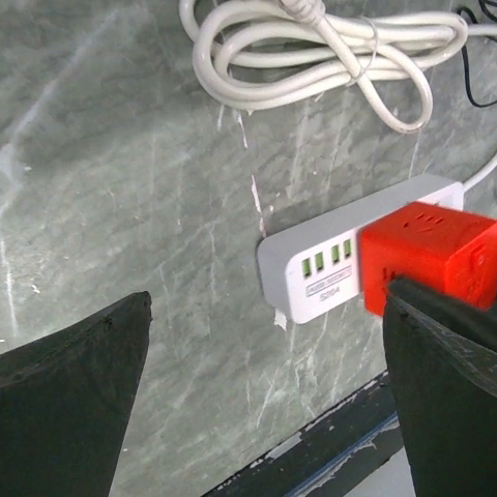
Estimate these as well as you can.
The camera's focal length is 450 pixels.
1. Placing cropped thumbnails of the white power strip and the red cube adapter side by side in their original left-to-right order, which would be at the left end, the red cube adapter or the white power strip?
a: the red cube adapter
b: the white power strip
b
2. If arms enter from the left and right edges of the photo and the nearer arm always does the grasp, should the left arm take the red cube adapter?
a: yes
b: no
b
